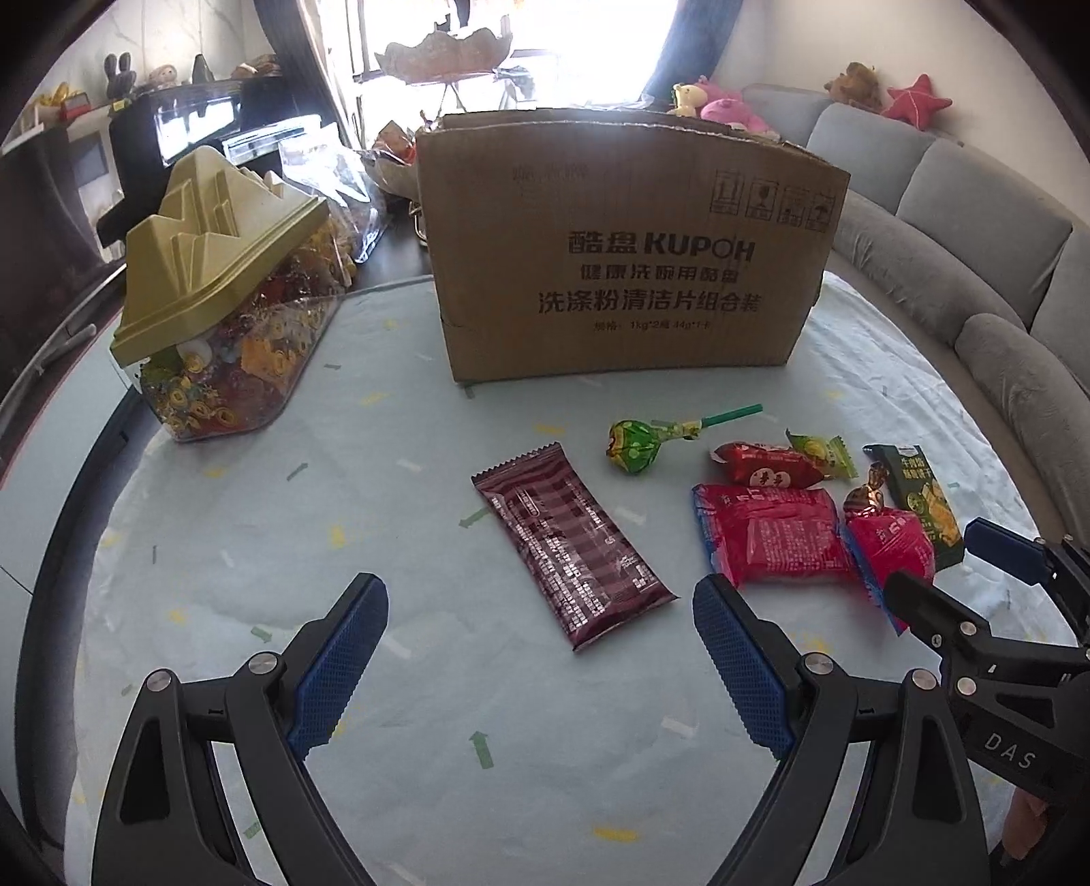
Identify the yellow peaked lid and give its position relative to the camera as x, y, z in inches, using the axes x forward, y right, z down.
(6.4, -6.8, -3.6)

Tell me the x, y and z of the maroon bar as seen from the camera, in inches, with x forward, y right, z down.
(6.7, 0.5, 1.3)

